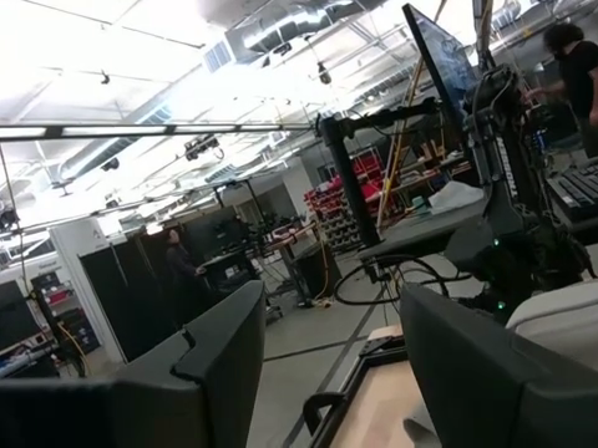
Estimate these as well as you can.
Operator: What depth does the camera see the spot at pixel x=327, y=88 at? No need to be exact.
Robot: Looks like 209 inches.
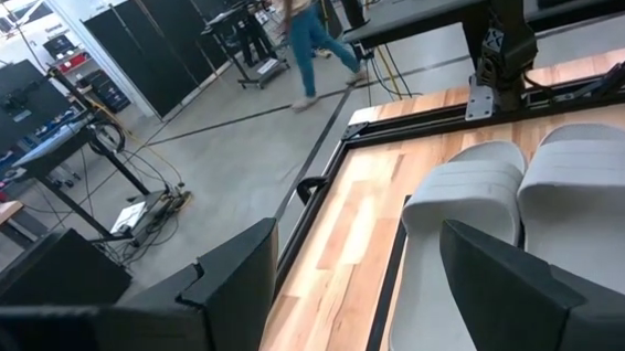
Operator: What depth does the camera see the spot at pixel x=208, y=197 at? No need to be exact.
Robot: Looks like 126 inches.
